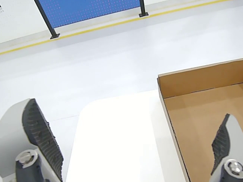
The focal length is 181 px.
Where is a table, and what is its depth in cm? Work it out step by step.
Location: (114, 158)
Edge pixels: (67, 176), (174, 145)
Size in the image = √((174 - 67)² + (176 - 145)²) = 111 px
Actual size ≈ 20.8 cm
Depth = focal length · actual size / size in the image = 181 · 20.8 / 111 = 33.9 cm
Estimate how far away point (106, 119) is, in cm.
41.5
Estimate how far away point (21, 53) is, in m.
2.384
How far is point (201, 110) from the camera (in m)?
0.380
